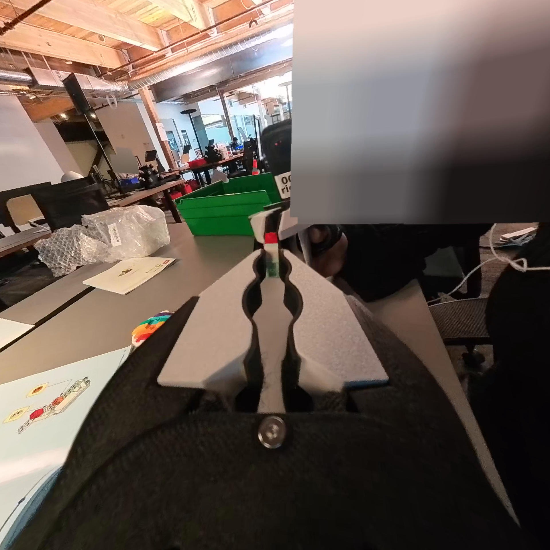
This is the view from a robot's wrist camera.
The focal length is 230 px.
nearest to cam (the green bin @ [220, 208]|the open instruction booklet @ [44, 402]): the open instruction booklet
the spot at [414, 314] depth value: 24.7 centimeters
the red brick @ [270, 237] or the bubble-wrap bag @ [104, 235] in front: the red brick
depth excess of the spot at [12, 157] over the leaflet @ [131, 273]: 448.1 centimeters
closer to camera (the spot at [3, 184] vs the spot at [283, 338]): the spot at [283, 338]
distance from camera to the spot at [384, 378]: 6.5 centimeters
